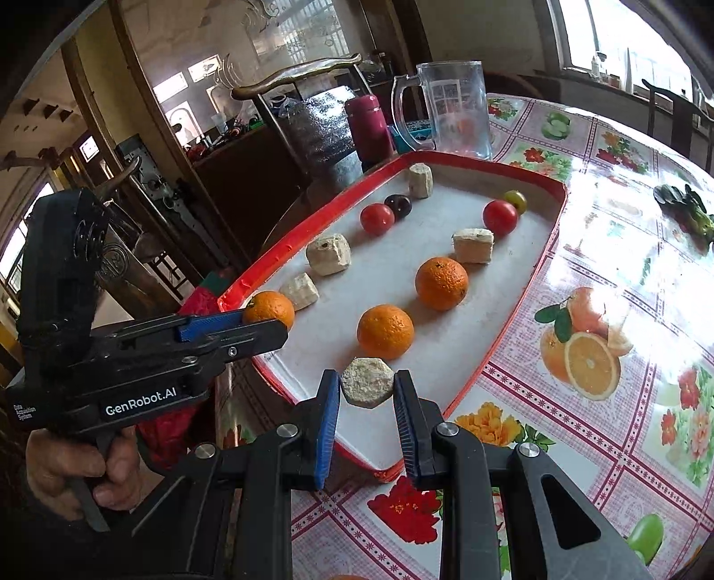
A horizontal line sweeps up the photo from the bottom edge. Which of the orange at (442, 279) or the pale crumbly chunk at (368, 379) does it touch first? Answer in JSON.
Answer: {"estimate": "the pale crumbly chunk"}
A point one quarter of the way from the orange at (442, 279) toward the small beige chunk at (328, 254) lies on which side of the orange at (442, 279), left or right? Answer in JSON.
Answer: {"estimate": "left"}
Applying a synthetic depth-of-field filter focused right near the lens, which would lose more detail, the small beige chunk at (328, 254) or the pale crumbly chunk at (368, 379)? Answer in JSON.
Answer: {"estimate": "the small beige chunk"}
